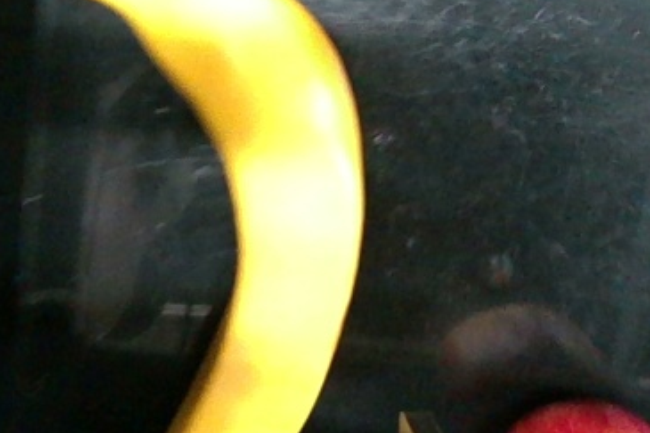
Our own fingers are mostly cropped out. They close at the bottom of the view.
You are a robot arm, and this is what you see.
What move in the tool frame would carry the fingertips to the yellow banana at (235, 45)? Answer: 0.8cm right; 9.2cm up; 1.4cm forward.
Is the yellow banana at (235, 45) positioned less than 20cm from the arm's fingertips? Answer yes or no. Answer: Yes.
